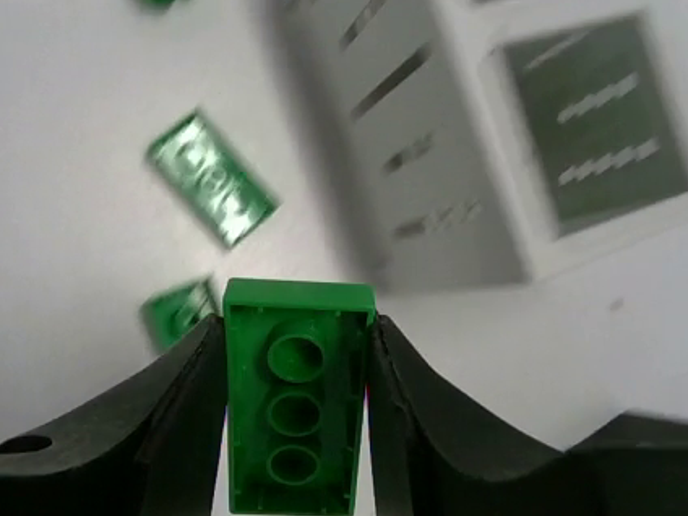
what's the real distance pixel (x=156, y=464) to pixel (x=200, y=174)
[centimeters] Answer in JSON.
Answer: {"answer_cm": 24.8}
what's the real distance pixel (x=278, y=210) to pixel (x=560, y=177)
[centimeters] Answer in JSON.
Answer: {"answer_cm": 14.6}
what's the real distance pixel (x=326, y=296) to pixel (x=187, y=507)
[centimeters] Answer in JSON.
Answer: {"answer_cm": 5.2}
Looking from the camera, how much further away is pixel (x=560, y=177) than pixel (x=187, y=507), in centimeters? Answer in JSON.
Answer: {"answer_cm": 22.6}
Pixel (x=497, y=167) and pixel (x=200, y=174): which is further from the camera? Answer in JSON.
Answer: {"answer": "pixel (x=200, y=174)"}
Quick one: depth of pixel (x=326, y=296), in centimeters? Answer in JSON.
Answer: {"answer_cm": 13.6}
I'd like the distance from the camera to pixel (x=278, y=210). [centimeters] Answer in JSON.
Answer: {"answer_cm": 33.1}
